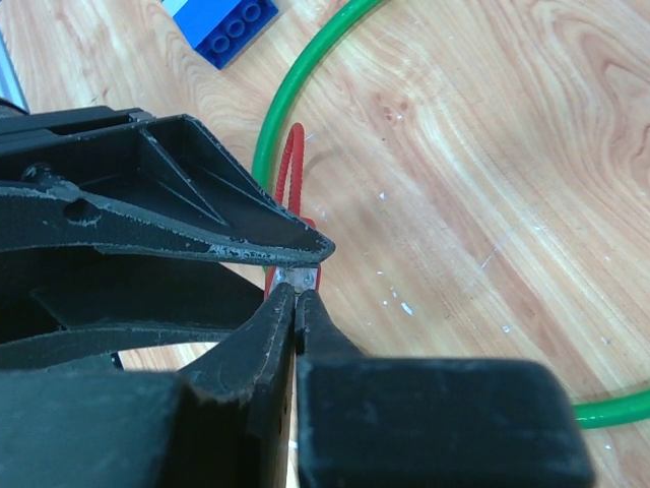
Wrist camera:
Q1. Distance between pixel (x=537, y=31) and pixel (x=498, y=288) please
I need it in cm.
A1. 14.9 cm

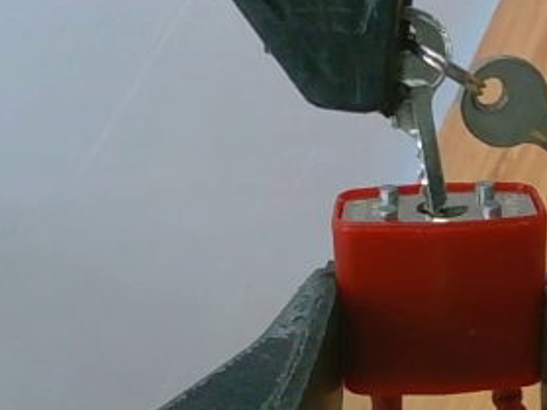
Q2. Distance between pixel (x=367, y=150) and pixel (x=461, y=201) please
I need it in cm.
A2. 60.5 cm

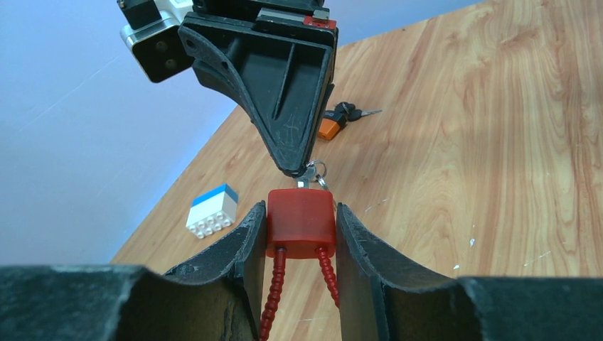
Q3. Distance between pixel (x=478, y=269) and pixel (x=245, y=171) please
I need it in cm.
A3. 38.2 cm

